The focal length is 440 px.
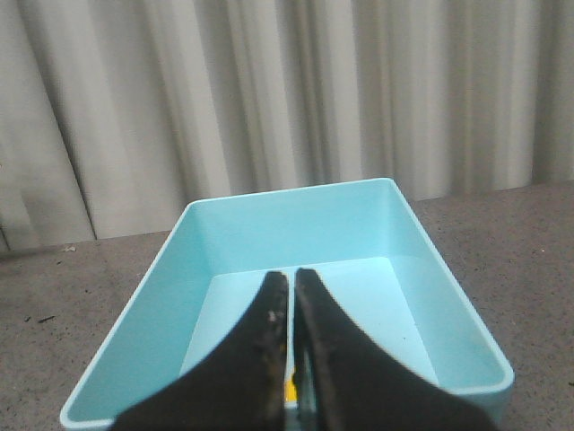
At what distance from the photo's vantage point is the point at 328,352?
0.236 feet

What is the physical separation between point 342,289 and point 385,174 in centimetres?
27.3

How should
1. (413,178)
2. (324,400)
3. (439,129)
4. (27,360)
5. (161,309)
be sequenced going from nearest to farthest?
(324,400)
(161,309)
(27,360)
(439,129)
(413,178)

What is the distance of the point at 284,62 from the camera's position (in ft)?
2.024

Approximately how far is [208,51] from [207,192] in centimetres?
21.0

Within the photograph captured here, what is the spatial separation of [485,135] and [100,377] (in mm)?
617

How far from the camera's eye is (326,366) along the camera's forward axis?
67 mm

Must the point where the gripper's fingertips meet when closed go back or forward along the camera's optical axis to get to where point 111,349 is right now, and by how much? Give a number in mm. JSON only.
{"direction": "forward", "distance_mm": 180}

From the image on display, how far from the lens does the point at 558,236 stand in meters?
0.547

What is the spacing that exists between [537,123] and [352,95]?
279mm

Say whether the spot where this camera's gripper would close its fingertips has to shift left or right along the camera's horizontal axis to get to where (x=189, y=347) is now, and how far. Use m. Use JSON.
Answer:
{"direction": "left", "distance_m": 0.094}

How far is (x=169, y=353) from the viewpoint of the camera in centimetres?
38.5

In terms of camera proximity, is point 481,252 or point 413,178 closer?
point 481,252

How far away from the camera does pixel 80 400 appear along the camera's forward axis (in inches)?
10.03

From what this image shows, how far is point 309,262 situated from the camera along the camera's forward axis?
1.780ft

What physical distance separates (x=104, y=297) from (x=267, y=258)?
205 millimetres

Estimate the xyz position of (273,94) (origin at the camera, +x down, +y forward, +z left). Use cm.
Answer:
(-14.9, 64.1, 2.1)

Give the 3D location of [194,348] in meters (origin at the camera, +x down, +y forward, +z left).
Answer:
(0.145, 0.427, 0.090)

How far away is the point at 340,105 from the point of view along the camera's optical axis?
64.9 centimetres

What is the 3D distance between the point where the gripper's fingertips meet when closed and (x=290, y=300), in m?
0.283

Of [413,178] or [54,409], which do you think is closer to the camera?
[54,409]

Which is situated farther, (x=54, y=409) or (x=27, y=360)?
(x=27, y=360)

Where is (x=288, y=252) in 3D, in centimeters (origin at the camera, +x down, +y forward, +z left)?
(6.7, 53.8, -0.1)

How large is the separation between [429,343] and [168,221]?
0.455 m

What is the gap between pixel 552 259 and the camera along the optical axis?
504mm

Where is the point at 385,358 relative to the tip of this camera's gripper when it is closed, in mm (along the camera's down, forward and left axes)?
(-8, -46, -16)

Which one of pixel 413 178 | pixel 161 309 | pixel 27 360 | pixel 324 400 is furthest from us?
pixel 413 178
